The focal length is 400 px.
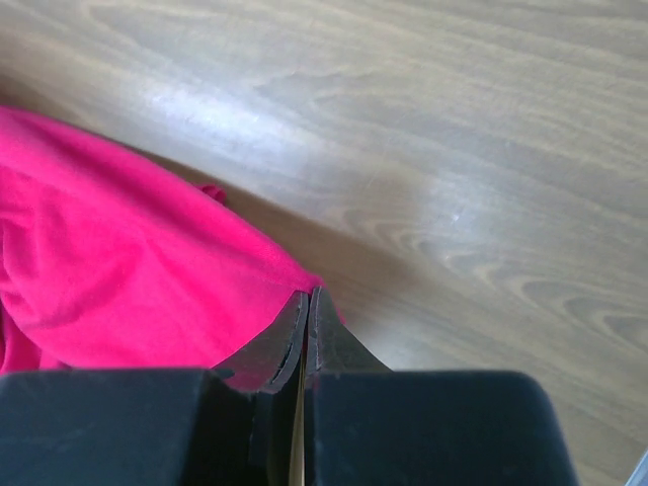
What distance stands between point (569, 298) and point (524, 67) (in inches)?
5.40

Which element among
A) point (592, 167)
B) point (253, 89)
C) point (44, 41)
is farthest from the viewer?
point (44, 41)

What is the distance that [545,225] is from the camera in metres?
0.23

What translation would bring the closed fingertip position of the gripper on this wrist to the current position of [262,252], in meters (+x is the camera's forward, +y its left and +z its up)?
(0.082, 0.031, 0.015)

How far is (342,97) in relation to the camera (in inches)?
9.73

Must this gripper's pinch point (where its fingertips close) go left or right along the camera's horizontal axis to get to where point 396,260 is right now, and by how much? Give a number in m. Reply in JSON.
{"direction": "right", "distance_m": 0.050}

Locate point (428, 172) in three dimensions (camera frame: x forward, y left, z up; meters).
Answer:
(0.243, -0.063, 0.045)

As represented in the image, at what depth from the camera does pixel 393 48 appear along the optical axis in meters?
0.24

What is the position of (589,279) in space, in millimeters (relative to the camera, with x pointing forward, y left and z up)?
(233, -155, -20)

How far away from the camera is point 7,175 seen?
286 millimetres

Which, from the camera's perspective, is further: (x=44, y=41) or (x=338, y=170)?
(x=44, y=41)

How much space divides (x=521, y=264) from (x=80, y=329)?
292 millimetres

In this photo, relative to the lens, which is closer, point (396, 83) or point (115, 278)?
point (396, 83)

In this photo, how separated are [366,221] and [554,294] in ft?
0.40

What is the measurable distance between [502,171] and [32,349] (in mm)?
343

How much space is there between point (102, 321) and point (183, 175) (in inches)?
4.46

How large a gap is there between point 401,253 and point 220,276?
0.367 feet

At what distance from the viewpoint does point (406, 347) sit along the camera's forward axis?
0.26 metres

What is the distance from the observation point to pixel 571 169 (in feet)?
0.75

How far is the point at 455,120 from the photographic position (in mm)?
237

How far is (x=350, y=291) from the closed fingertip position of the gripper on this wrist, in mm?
114

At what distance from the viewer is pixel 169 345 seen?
0.829 feet

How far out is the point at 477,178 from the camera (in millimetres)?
238

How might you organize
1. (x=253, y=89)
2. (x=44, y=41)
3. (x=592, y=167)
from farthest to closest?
(x=44, y=41) > (x=253, y=89) > (x=592, y=167)

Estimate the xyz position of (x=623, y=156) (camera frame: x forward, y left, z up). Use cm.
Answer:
(22.3, -16.7, 5.0)

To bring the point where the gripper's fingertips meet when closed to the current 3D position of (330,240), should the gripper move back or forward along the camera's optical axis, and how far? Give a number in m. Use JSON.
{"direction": "forward", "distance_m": 0.110}

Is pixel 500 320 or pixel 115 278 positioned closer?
pixel 500 320
